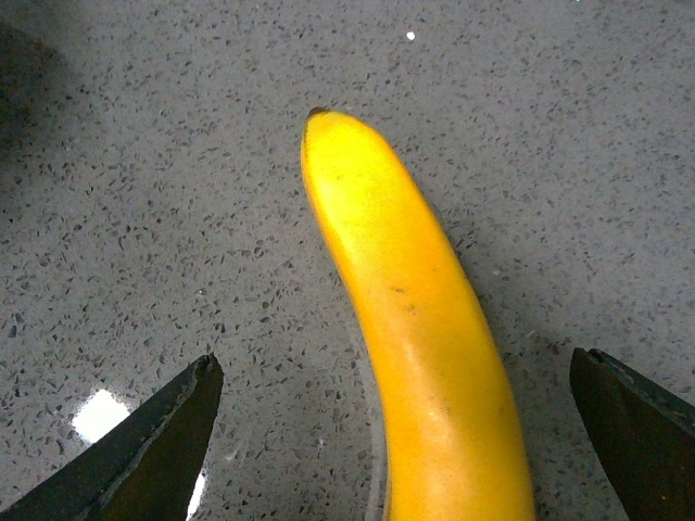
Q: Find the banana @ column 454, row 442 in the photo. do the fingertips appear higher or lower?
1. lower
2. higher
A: 2.
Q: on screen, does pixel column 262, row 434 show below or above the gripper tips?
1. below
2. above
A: 1.
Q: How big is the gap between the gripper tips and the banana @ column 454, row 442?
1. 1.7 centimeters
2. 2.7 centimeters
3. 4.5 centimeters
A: 2.
